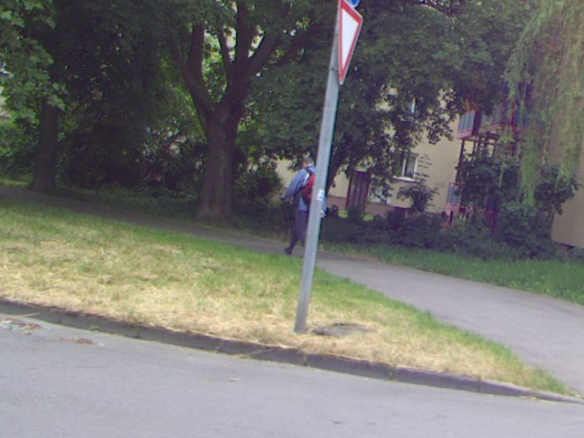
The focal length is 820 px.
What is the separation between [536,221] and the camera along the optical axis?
21.6 meters

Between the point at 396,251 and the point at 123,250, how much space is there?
321 inches

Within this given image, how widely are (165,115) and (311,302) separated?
24352 millimetres

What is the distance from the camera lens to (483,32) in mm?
16677

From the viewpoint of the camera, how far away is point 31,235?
14.0 metres

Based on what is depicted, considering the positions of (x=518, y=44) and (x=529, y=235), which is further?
(x=529, y=235)

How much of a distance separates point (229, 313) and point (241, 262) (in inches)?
189

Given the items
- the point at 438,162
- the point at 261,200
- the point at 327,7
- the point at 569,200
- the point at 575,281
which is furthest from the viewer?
the point at 438,162

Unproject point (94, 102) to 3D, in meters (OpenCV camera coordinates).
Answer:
(-6.21, -3.65, 28.77)

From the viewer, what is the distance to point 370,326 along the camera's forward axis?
29.4ft

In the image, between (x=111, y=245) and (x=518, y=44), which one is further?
(x=518, y=44)

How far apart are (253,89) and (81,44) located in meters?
7.20

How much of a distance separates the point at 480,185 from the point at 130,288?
14.3m

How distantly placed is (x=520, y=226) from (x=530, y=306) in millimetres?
9030

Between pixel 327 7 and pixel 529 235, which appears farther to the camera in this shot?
pixel 529 235

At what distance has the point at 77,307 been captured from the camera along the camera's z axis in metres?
8.44

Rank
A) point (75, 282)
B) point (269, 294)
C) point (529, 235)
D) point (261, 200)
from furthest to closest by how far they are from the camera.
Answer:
point (261, 200)
point (529, 235)
point (269, 294)
point (75, 282)

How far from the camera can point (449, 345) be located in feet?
27.0

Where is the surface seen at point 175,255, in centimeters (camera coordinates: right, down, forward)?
(-172, 54, 1337)

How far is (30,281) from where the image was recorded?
31.0 ft

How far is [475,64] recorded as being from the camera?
16565 mm

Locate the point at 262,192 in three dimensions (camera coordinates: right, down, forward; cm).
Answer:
(-101, -97, 3256)

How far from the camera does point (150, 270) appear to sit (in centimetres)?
1142
